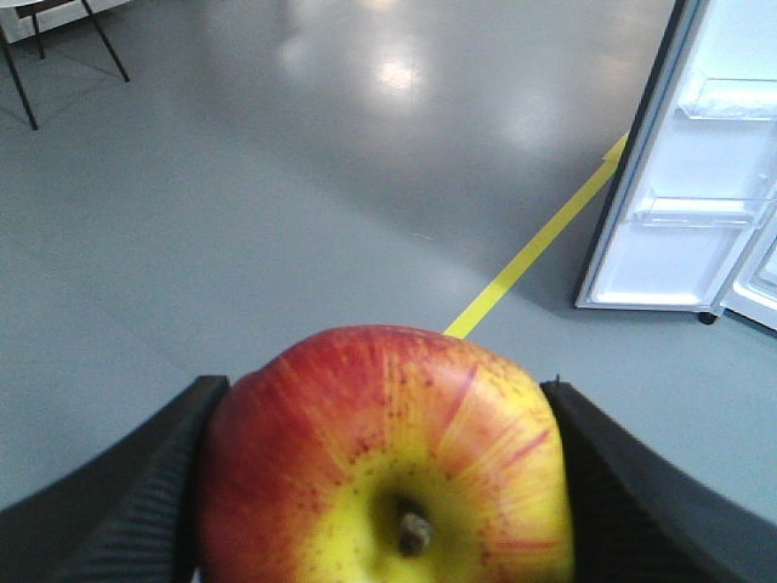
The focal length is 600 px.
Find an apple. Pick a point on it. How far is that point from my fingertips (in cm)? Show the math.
Where the fingertips would meet: pixel (386, 421), depth ~ 12.0 cm
Apple: pixel (390, 454), depth ~ 8.6 cm
Ahead = object depth - fingertip depth = 8.6 - 12.0 = -3.4 cm
Right of the fingertips ~ 0.1 cm
Down from the fingertips ~ -0.4 cm
Distance = sqrt(ahead**2 + right**2 + down**2) = sqrt((-3.4)**2 + 0.1**2 + (-0.4)**2) = 3.4 cm
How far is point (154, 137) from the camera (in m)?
2.32
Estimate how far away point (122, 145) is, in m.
2.27
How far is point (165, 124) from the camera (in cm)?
238.2
